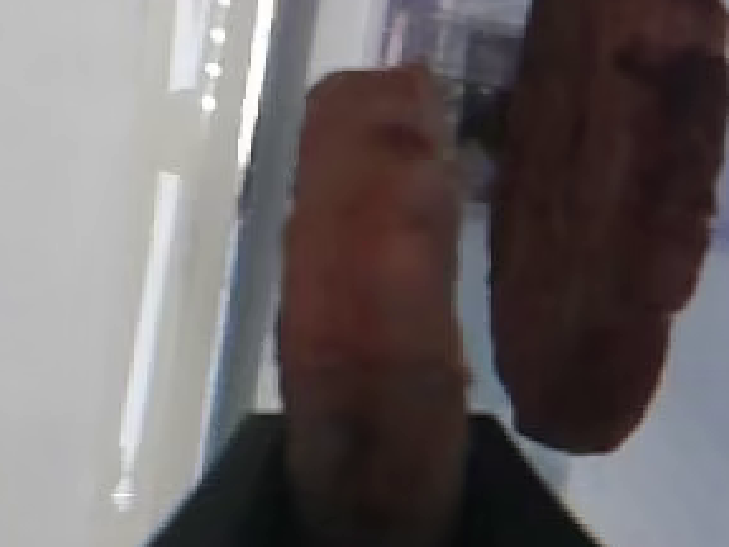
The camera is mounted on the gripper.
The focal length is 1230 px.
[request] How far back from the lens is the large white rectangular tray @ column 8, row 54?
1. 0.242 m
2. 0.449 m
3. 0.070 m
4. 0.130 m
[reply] 1
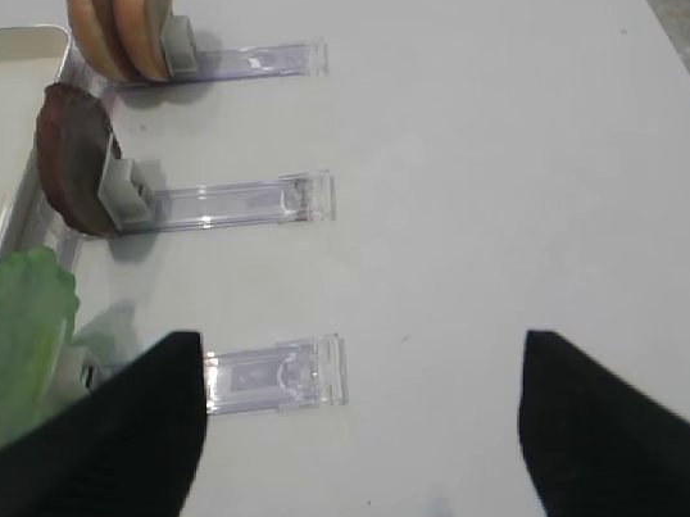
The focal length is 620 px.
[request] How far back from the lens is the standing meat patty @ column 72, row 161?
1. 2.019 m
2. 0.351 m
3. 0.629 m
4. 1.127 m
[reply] 2
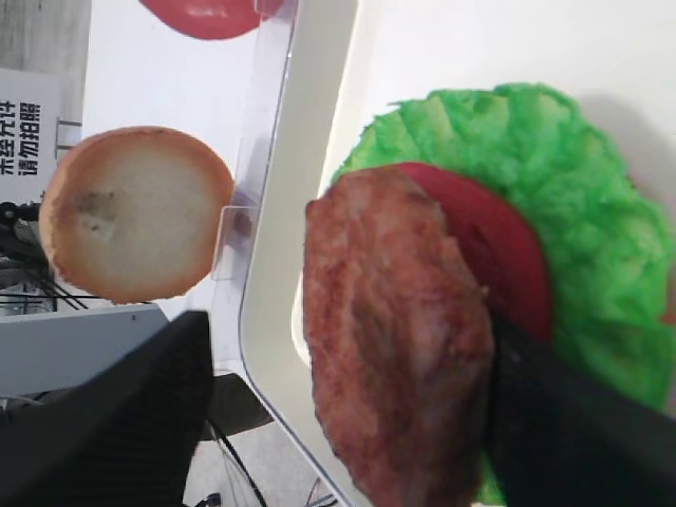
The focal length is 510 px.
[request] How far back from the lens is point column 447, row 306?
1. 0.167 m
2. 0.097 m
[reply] 2
